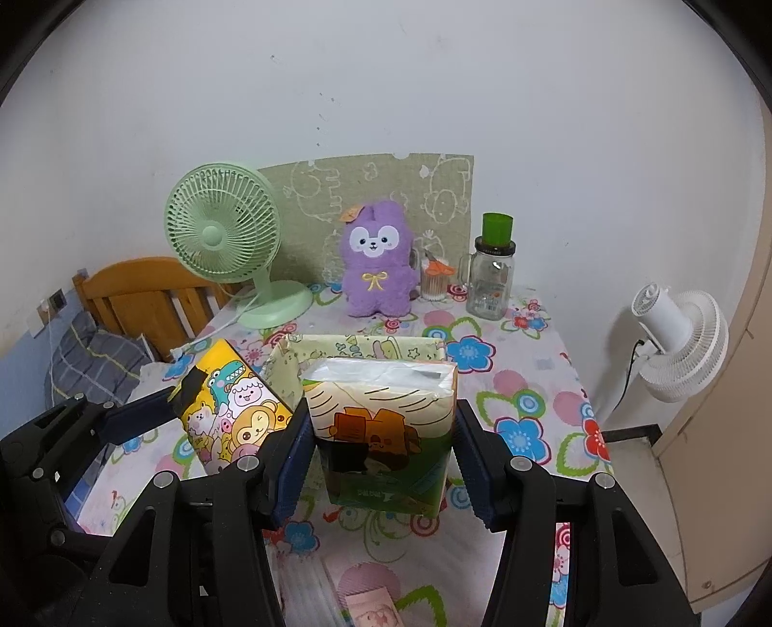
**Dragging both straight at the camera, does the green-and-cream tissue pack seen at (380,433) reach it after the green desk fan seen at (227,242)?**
no

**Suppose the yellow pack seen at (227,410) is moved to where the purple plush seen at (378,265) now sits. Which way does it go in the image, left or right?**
right

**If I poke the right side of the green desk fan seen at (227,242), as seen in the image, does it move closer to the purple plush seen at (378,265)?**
no

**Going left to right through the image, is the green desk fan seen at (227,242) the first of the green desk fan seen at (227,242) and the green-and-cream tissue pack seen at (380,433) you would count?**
yes

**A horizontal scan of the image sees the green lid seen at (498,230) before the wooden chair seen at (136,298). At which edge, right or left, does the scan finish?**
left

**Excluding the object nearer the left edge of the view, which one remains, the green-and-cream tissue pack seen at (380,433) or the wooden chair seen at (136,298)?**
the green-and-cream tissue pack

